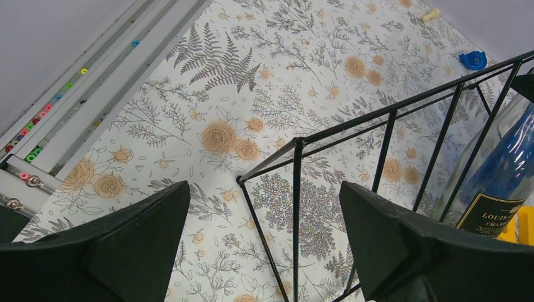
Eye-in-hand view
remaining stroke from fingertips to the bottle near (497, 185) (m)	0.096
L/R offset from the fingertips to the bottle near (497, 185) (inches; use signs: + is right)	10.9
